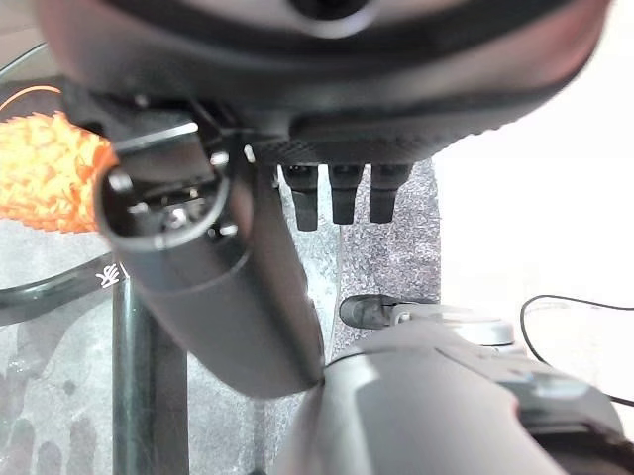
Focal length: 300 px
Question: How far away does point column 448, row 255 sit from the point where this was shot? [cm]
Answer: 58.2 centimeters

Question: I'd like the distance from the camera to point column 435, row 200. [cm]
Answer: 59.1 centimeters

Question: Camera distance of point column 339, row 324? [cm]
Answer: 61.3 centimeters

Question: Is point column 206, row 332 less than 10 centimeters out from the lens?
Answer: yes

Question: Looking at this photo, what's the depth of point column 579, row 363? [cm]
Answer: 53.6 centimeters

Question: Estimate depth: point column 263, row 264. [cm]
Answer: 6.3 centimeters

